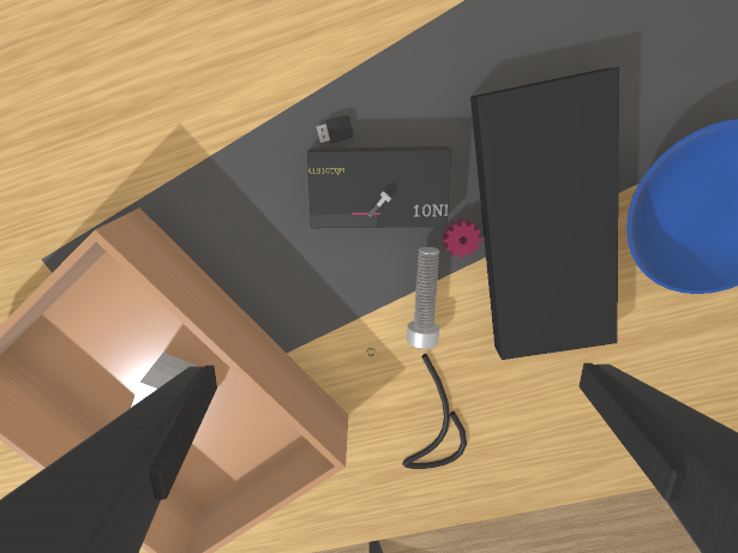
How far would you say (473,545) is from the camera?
186.6cm

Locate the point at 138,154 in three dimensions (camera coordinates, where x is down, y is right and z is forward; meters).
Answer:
(-0.111, -0.210, 0.419)

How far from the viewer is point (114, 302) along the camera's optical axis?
0.468 metres

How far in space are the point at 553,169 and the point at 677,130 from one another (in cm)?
11.6

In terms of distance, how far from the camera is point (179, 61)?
392 millimetres

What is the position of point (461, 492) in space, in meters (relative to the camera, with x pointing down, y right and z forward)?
(0.255, 0.108, 0.560)

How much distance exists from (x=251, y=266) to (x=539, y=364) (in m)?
0.311

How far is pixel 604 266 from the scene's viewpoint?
1.411 ft

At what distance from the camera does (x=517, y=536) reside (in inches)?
72.81

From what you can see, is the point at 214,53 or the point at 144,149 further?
the point at 144,149

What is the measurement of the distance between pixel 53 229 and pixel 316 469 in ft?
1.143

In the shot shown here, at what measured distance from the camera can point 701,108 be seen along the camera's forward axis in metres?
0.411

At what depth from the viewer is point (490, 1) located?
380 millimetres

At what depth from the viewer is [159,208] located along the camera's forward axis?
17.18 inches

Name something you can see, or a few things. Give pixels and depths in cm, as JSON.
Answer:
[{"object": "gear", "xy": [463, 242], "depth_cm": 43.6}, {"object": "bolt", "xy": [379, 203], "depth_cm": 40.3}, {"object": "bowl", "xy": [708, 209], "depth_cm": 43.7}, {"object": "plug", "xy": [335, 130], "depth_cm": 40.6}, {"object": "bin", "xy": [107, 362], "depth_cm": 49.3}, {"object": "box", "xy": [376, 172], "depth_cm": 40.1}]

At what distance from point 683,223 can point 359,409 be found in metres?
0.361
